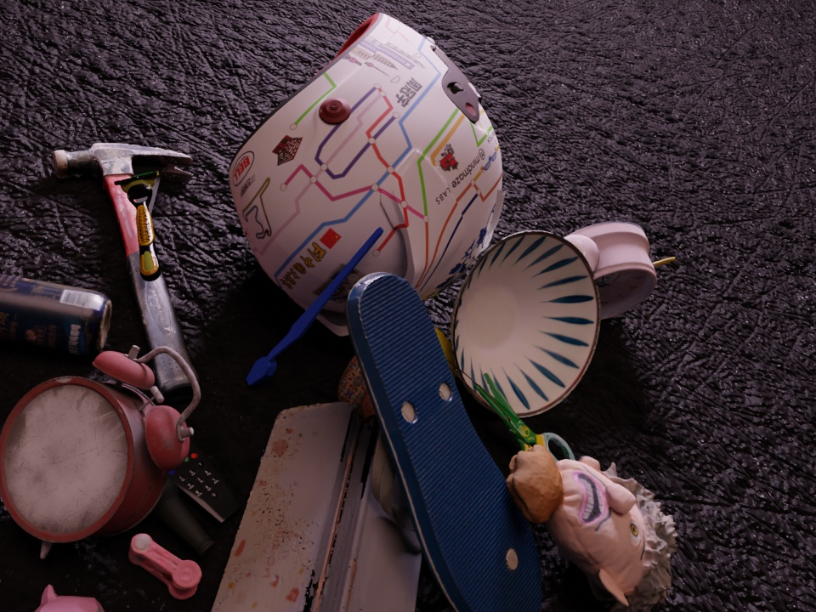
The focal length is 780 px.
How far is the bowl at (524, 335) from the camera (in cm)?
75.8
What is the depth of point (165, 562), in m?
0.533
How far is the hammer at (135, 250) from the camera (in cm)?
74.8
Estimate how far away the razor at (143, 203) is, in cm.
73.6
